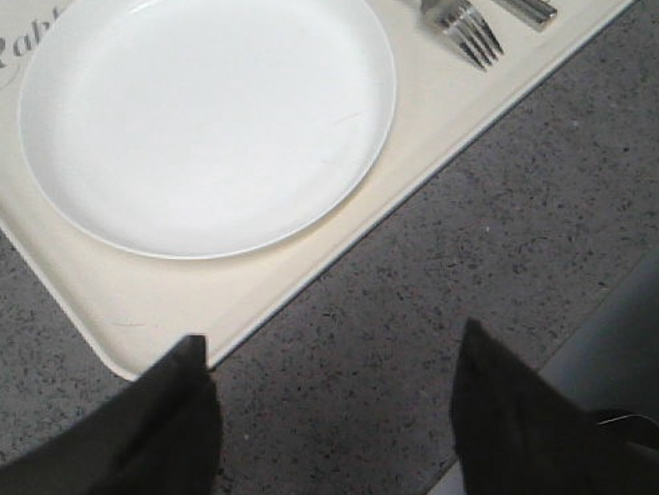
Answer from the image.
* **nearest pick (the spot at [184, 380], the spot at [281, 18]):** The spot at [184, 380].
